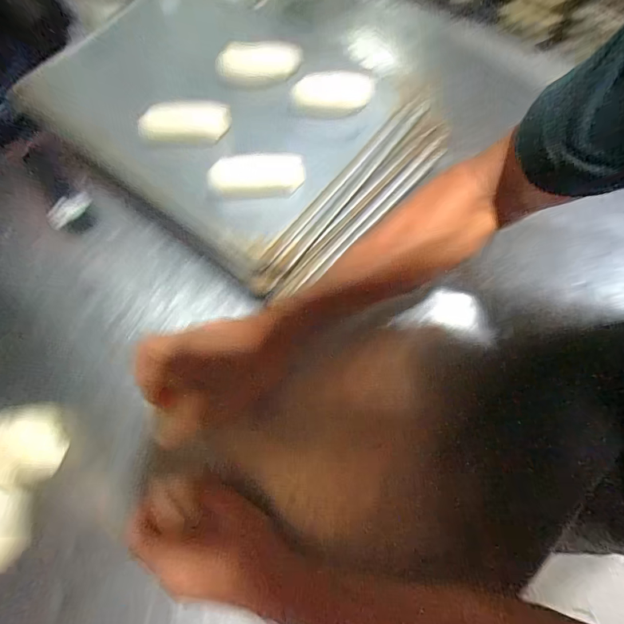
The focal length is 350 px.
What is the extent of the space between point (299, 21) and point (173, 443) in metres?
0.804

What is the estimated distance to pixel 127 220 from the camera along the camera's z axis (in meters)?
0.472

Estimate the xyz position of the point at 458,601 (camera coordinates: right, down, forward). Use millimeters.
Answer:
(113, 224, 273)

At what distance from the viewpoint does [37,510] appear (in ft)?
1.021

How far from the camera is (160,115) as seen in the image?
0.426 meters

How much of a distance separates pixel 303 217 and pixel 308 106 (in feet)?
0.506

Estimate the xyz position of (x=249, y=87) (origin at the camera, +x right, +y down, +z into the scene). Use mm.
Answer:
(-85, -305, 482)

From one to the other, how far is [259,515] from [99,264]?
381 mm

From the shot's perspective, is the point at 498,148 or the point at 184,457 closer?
the point at 498,148

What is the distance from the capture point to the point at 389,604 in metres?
0.272

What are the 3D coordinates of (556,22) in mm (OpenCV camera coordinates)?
(1053, -1248, 1527)

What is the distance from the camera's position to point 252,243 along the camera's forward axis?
39.6 cm

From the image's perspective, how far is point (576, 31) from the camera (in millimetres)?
1548

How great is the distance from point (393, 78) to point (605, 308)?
398 mm

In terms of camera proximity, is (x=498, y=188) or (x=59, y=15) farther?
(x=59, y=15)

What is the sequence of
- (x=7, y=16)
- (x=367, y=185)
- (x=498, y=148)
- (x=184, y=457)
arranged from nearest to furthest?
(x=498, y=148)
(x=184, y=457)
(x=367, y=185)
(x=7, y=16)

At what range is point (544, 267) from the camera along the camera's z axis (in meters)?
0.459

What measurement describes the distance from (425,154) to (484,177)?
0.669 ft

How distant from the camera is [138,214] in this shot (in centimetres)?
47.2

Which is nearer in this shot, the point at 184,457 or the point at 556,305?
the point at 184,457

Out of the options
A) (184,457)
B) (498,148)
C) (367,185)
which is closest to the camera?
(498,148)

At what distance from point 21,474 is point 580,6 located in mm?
2302

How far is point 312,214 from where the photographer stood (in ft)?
1.356
